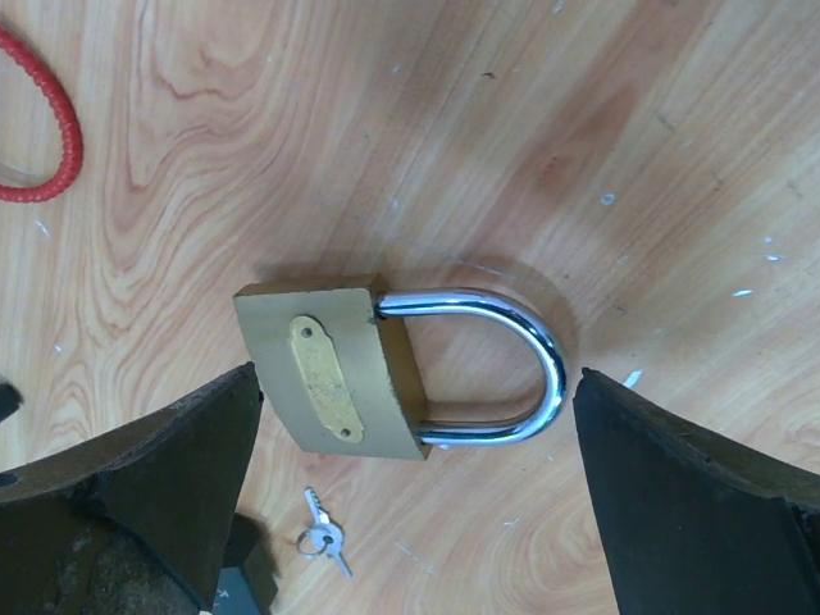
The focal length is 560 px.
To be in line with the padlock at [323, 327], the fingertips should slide 0.028 metres to the left.
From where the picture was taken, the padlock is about 0.166 metres away.
